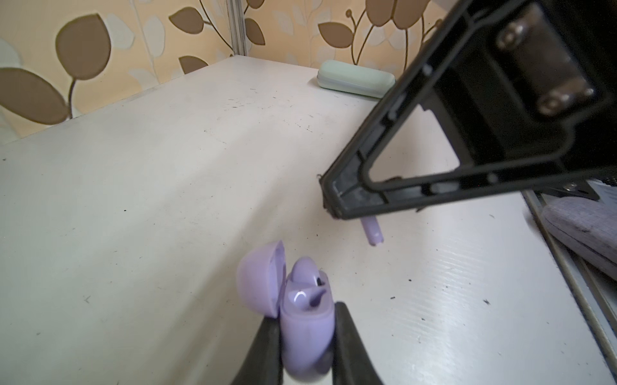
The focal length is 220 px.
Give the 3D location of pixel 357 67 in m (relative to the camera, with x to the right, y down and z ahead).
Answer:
(0.114, -0.271, 0.503)

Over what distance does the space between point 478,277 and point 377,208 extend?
0.677 feet

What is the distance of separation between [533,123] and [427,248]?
0.187 metres

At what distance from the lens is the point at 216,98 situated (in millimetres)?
458

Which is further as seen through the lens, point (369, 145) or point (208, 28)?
point (208, 28)

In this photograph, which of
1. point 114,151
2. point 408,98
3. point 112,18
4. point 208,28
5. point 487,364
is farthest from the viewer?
point 208,28

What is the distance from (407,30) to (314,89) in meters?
0.308

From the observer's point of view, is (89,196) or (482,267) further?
(89,196)

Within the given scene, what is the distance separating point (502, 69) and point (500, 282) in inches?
8.49

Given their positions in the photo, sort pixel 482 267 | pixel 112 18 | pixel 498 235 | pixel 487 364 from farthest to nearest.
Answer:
pixel 112 18, pixel 498 235, pixel 482 267, pixel 487 364

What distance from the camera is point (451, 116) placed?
88 mm

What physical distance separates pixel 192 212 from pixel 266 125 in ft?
0.672

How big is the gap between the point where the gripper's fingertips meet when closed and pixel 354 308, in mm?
102

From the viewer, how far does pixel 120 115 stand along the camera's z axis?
0.388m

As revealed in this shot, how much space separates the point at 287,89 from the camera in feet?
1.693

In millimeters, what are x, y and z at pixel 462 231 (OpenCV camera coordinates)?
(174, 42, 242)

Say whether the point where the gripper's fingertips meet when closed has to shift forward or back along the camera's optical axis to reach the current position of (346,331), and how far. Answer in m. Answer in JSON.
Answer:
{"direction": "back", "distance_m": 0.020}

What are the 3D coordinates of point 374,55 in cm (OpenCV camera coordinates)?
(19.4, -37.4, 63.0)

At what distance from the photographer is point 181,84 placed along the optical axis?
0.507 m

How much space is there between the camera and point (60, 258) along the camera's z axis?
196 mm

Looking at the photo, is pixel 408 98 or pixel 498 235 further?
pixel 498 235

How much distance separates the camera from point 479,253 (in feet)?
0.731

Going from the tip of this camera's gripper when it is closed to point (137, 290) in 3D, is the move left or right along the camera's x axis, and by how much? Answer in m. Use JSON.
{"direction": "left", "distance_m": 0.143}

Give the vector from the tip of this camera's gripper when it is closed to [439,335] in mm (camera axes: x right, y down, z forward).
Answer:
(103, 55, 74)

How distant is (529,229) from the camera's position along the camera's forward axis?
0.818 ft

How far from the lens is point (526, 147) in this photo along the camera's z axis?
6.7cm

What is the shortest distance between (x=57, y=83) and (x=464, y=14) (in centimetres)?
57.9
